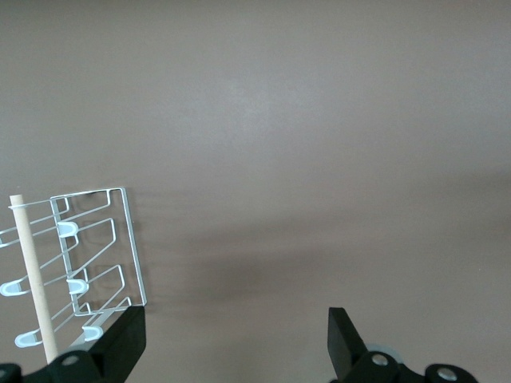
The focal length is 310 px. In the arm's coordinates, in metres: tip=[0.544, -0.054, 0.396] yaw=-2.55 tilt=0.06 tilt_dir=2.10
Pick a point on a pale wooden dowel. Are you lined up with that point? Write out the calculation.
Pale wooden dowel: pixel (17, 199)
Going straight down, the gripper lands at: (253, 195)
Gap right in the picture ≈ -0.276 m
Gap up in the picture ≈ 0.031 m
Picture right, in the arm's axes = (cos(yaw), sin(yaw)) = (cos(-2.55), sin(-2.55)) = (-0.830, -0.558)
Picture up, in the arm's axes = (-sin(yaw), cos(yaw)) = (0.558, -0.830)
Move = gap right × picture right + gap up × picture up = -0.276 × (-0.830, -0.558) + 0.031 × (0.558, -0.830) = (0.246, 0.128) m
Goal = tip + move = (0.544, -0.054) + (0.246, 0.128) = (0.790, 0.074) m
Distance to move = √(0.246² + 0.128²) = 0.277 m
Lined up (within 0.02 m)? 0.277 ≥ 0.02, so no
